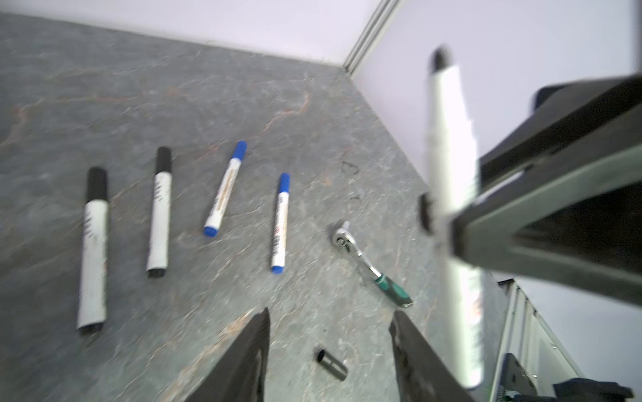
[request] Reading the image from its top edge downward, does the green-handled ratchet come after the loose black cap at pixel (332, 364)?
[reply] no
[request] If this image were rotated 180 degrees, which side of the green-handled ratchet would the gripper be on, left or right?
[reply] right
